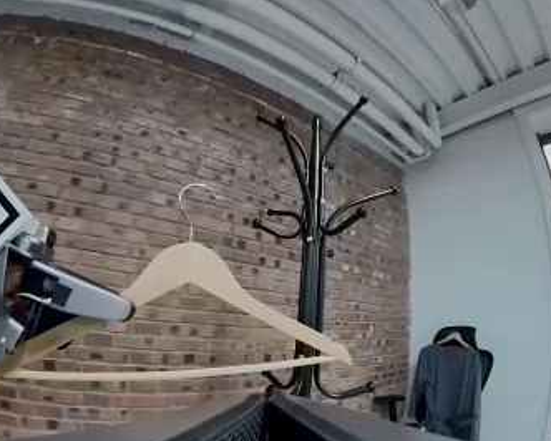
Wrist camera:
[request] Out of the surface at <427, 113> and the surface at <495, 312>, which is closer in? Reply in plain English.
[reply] That's the surface at <495, 312>.
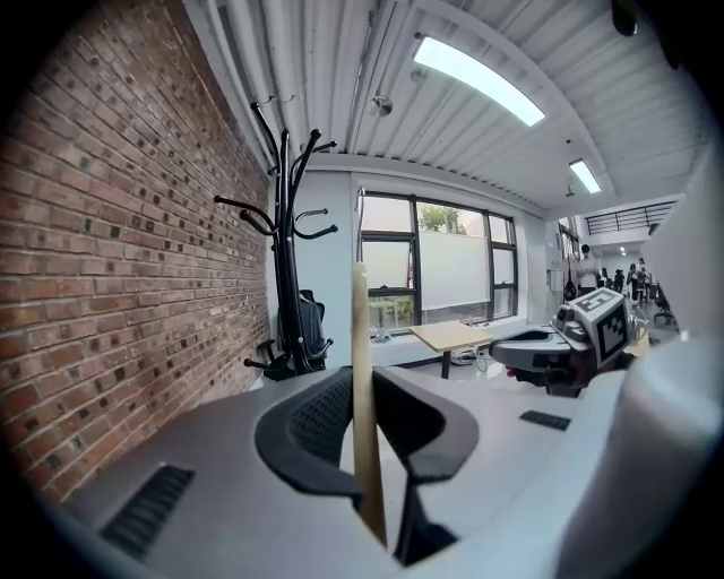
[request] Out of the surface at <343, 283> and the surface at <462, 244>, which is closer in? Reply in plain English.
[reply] That's the surface at <343, 283>.
